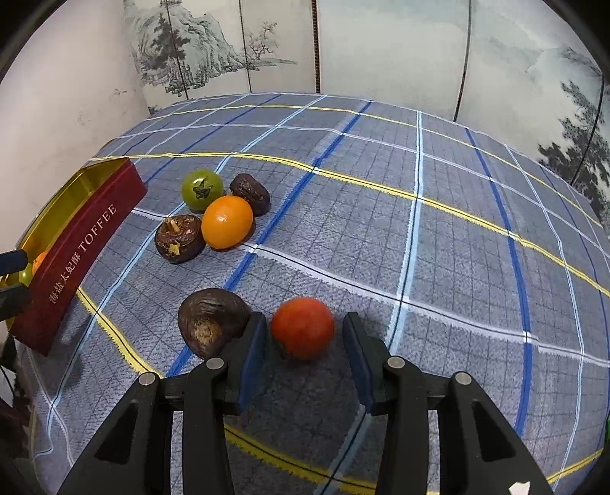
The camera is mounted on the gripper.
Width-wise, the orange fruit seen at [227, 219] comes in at 3.8 centimetres.
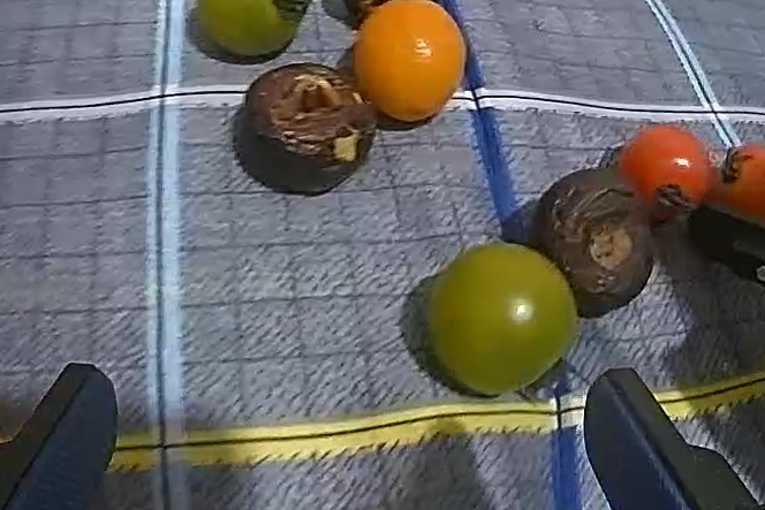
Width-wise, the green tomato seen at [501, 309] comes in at 3.6 centimetres.
